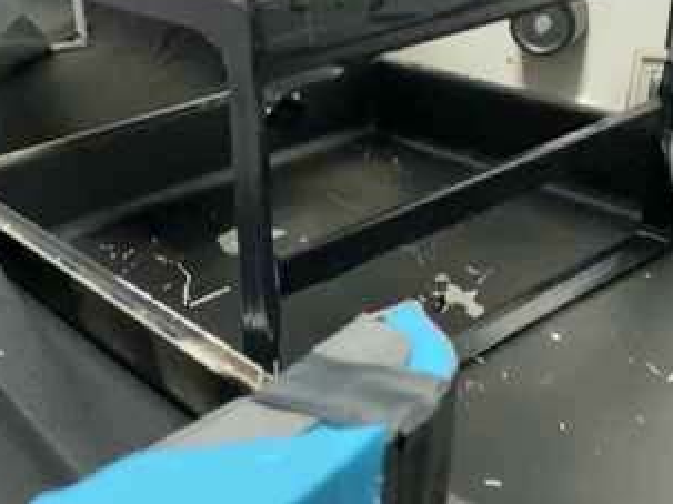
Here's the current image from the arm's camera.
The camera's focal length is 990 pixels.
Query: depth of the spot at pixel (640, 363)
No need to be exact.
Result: about 38 centimeters
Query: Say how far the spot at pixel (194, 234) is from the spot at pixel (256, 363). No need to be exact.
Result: about 19 centimeters
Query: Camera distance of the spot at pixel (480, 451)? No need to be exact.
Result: about 34 centimeters
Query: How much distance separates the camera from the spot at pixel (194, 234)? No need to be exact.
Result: about 49 centimeters
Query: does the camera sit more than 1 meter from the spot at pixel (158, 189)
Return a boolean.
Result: false
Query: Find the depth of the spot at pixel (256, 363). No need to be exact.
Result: about 31 centimeters
